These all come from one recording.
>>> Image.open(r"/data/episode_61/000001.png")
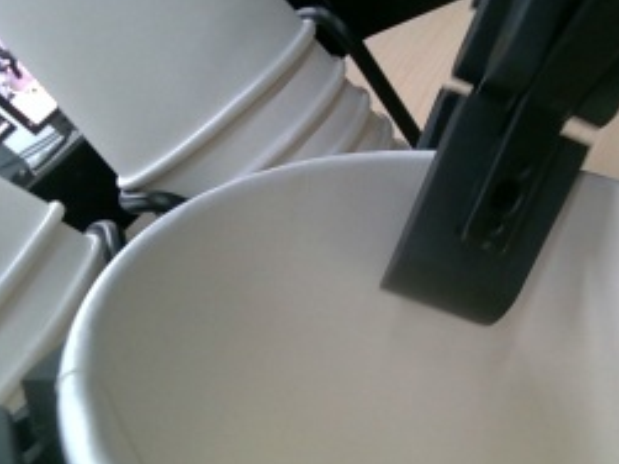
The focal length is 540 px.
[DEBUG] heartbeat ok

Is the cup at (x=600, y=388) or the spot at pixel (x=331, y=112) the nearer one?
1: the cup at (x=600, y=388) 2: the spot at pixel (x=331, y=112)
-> 1: the cup at (x=600, y=388)
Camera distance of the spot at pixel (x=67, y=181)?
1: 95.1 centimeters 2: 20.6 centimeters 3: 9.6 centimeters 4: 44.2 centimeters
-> 1: 95.1 centimeters
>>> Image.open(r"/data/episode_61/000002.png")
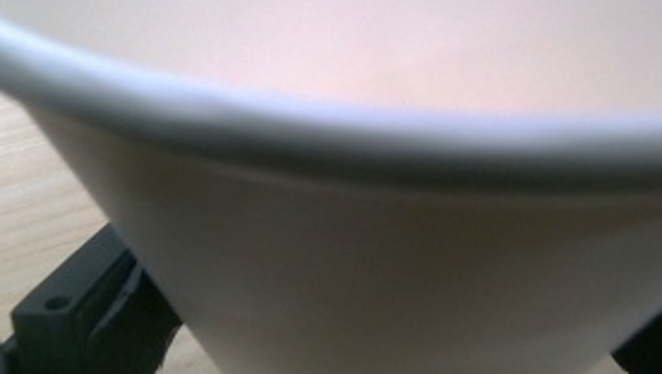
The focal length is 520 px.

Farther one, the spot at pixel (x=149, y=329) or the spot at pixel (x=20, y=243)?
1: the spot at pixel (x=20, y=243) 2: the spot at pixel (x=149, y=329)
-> 1: the spot at pixel (x=20, y=243)
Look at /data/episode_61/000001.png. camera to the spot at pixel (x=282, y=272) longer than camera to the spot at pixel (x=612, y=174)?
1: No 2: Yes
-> 1: No
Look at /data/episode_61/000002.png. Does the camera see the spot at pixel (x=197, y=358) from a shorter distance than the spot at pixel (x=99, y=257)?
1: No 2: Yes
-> 1: No
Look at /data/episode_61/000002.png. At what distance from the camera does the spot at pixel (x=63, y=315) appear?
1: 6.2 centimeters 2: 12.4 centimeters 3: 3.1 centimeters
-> 1: 6.2 centimeters
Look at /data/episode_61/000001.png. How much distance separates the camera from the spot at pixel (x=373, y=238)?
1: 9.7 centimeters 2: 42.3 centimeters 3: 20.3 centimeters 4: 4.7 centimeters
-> 1: 9.7 centimeters
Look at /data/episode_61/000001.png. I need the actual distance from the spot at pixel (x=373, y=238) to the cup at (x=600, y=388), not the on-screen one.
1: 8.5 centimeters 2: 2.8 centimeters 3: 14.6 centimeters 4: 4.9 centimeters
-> 4: 4.9 centimeters
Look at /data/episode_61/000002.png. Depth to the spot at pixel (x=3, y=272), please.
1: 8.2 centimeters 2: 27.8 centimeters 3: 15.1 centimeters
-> 3: 15.1 centimeters
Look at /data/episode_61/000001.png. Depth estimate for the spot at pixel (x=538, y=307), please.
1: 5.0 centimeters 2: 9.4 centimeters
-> 2: 9.4 centimeters
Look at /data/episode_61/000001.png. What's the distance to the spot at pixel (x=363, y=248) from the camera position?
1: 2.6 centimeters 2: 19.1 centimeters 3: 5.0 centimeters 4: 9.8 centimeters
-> 4: 9.8 centimeters
